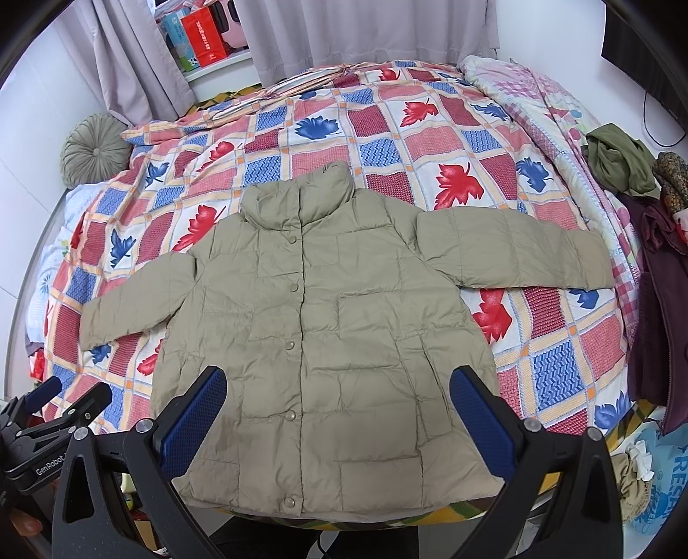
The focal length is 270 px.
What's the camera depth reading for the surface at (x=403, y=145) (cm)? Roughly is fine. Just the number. 56
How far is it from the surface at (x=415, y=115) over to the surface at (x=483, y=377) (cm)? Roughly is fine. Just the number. 66
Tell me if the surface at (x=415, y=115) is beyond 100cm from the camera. no
